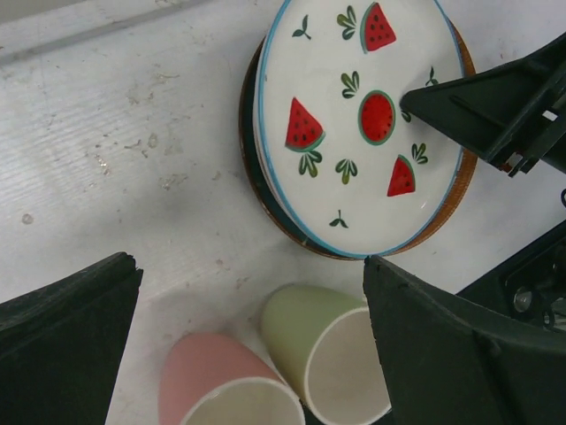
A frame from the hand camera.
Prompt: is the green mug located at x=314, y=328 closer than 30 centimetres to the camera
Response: yes

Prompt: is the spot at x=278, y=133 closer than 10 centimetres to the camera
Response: no

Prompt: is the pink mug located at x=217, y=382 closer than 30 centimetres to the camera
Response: yes

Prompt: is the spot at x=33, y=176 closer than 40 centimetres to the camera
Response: yes

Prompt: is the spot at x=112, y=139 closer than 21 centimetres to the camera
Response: no

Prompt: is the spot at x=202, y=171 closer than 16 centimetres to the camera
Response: no

